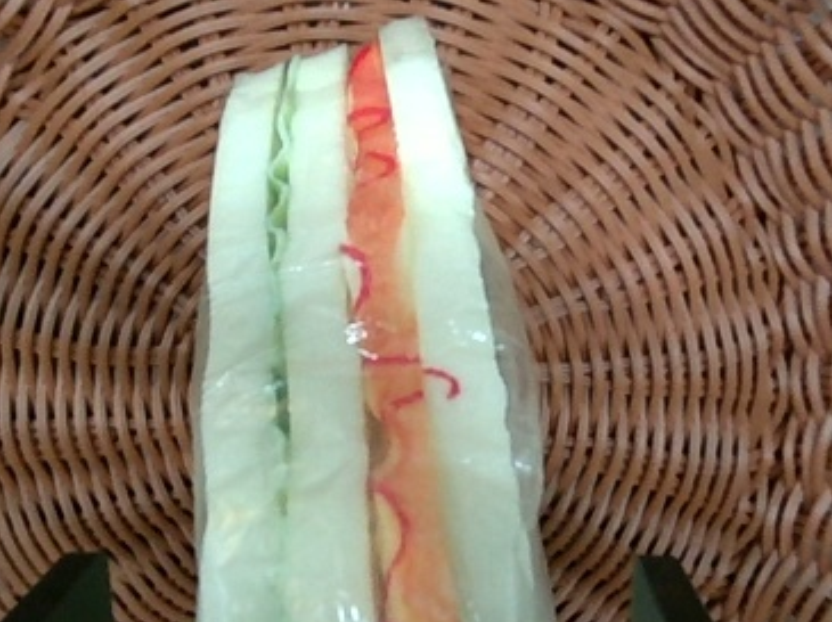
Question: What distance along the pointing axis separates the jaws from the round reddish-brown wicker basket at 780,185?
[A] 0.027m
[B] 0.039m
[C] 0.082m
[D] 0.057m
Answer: [D] 0.057m

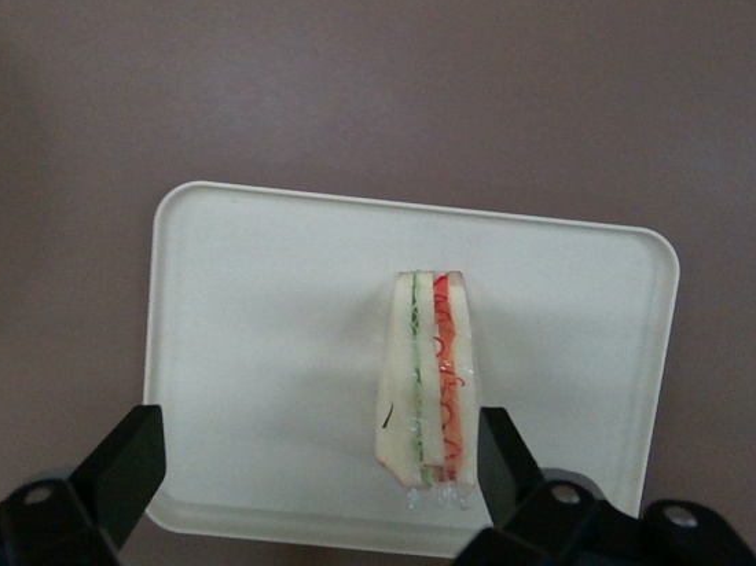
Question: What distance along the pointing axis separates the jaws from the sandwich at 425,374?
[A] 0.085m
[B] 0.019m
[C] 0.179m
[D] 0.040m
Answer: [C] 0.179m

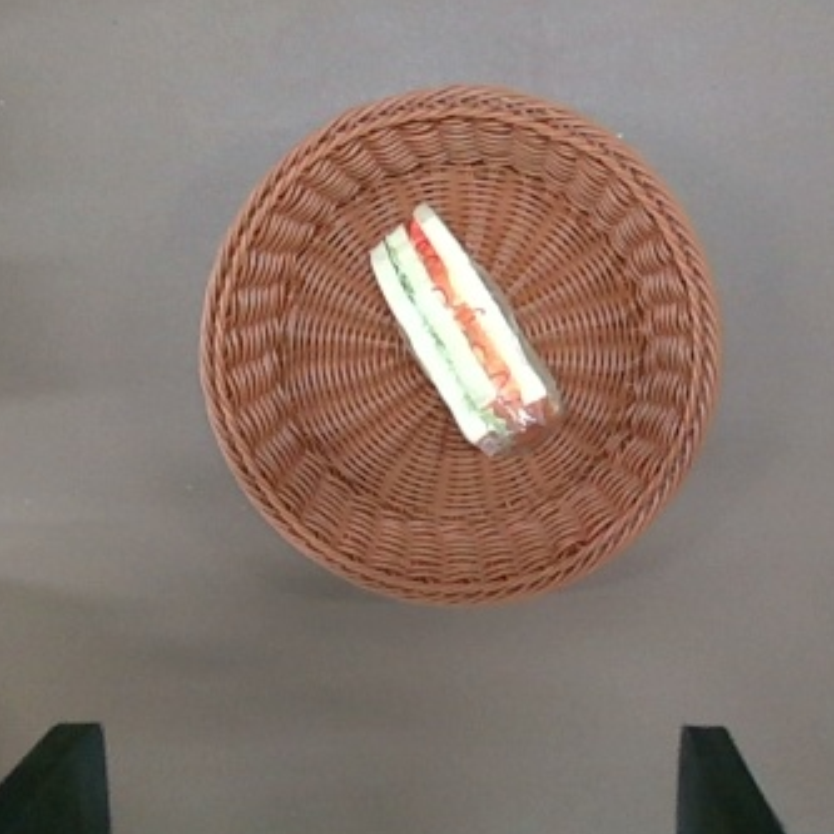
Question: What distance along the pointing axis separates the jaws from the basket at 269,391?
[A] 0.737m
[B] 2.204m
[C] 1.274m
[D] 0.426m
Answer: [D] 0.426m

